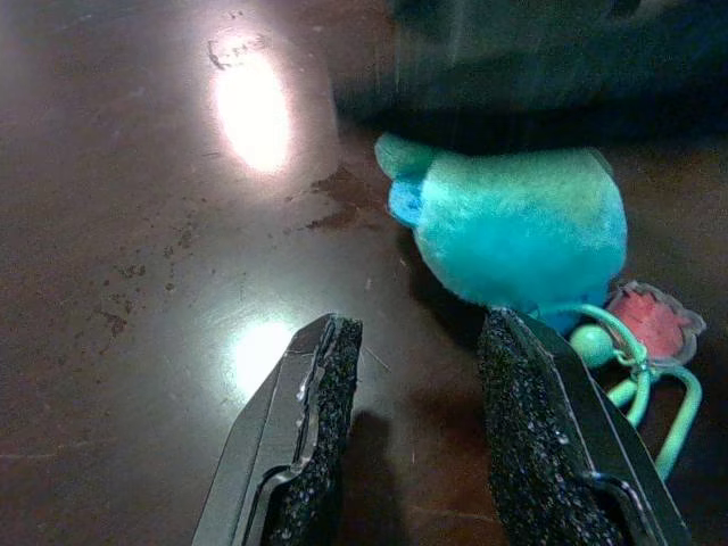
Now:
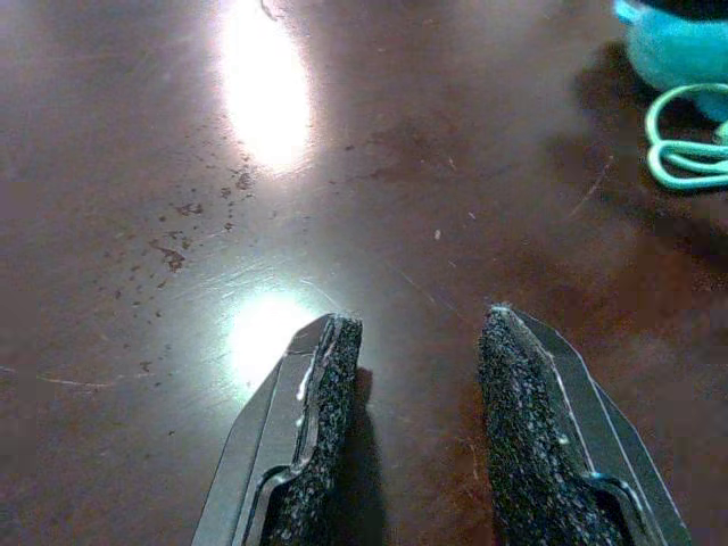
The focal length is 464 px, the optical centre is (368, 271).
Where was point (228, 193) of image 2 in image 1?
[170, 253]
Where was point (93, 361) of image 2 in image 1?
[35, 431]
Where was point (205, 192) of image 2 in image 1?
[148, 253]
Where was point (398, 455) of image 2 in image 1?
hidden
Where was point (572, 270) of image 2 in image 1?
hidden
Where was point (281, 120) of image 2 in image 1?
[224, 174]
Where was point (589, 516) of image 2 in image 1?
on the gripper
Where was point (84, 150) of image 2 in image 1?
[33, 216]
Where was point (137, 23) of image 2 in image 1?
[90, 78]
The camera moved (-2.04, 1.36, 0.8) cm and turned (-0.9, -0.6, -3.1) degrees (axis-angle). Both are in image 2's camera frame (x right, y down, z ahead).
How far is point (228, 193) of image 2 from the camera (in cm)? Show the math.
Same point in image 1: (170, 253)
Lens distortion: small
Without the rotation = (170, 253) rotated by (0.9, 0.6, 3.1) degrees = (177, 235)
Parallax in x = 177 - 228 = -51 px
Pixels from centre = 177 - 368 = -191 px
Depth = (focal length · move right - pixels from centre · move ahead) / parallax = (464 · (-2.04) - (-191) · 0.8) / (-51) = (-946.56 - (-152.8)) / (-51) = -793.76 / (-51) = 15.6 cm
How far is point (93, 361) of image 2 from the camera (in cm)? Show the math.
Same point in image 1: (35, 431)
Lens distortion: small
Without the rotation = (35, 431) rotated by (0.9, 0.6, 3.1) degrees = (36, 404)
Parallax in x = 36 - 93 = -57 px
Pixels from centre = 36 - 368 = -332 px
Depth = (focal length · move right - pixels from centre · move ahead) / parallax = (464 · (-2.04) - (-332) · 0.8) / (-57) = (-946.56 - (-265.6)) / (-57) = -680.96 / (-57) = 11.9 cm
